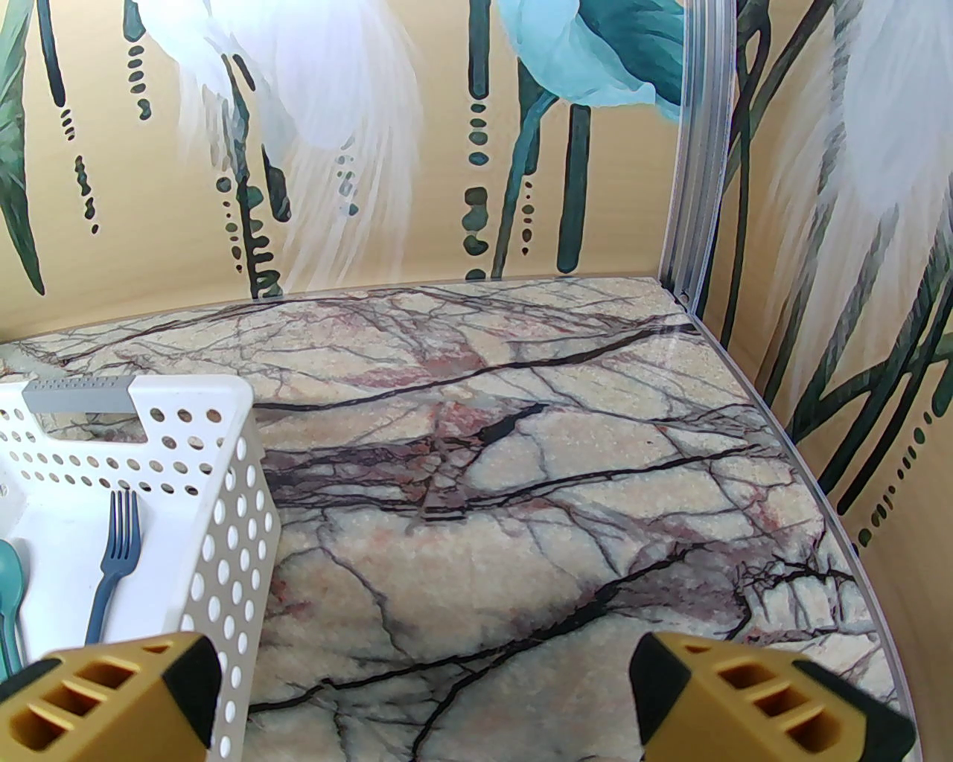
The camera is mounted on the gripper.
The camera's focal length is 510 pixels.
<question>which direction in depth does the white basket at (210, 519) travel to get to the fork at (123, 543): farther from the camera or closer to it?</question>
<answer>farther</answer>
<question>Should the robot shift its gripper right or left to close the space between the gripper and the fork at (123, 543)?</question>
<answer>left</answer>
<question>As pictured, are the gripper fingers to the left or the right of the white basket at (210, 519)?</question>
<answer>right</answer>
